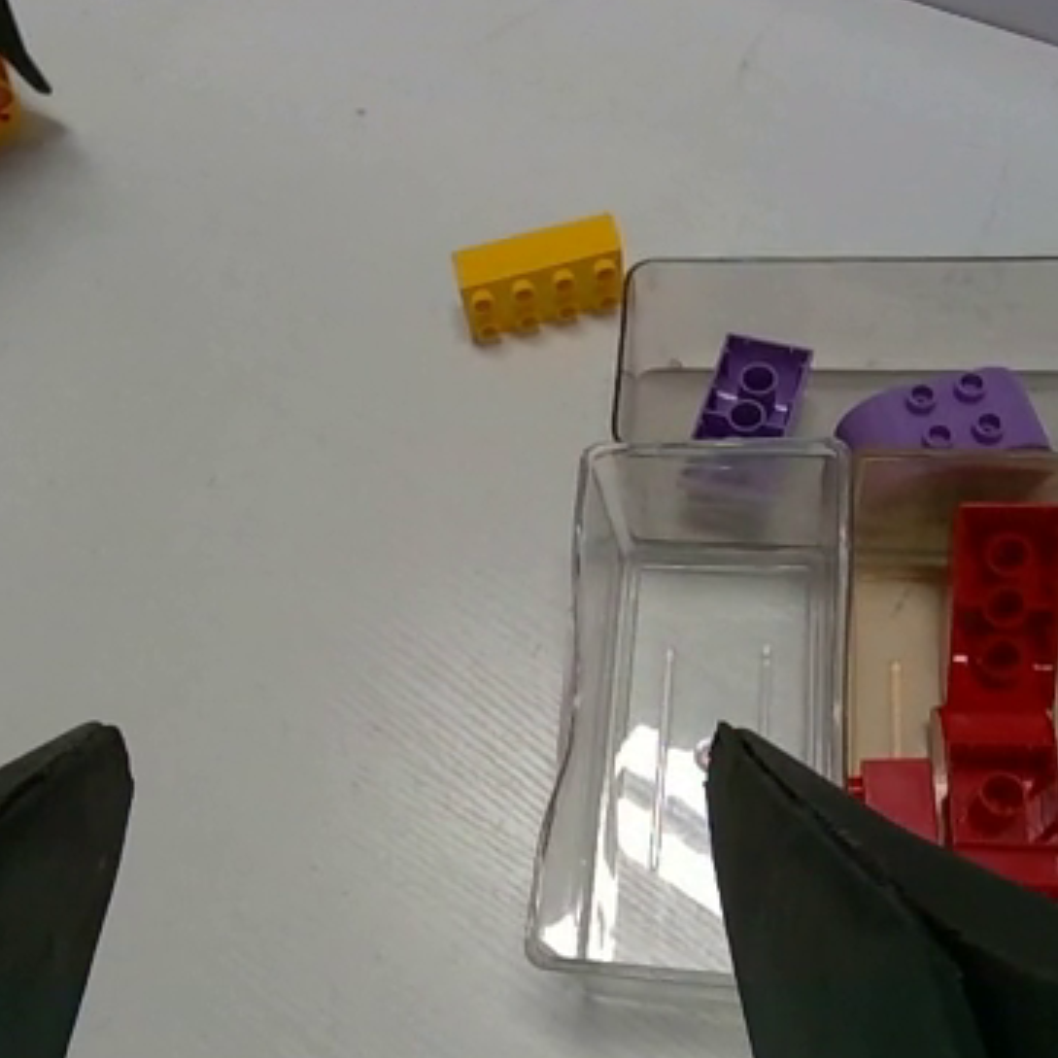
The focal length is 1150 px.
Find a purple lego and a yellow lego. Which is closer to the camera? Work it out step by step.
Purple lego: pixel (977, 409), depth ~ 36.6 cm
Yellow lego: pixel (552, 275), depth ~ 43.5 cm
Comparison: 36.6 < 43.5
Closer: purple lego
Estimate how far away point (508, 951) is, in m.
0.361
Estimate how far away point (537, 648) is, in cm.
40.2
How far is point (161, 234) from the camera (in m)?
0.519
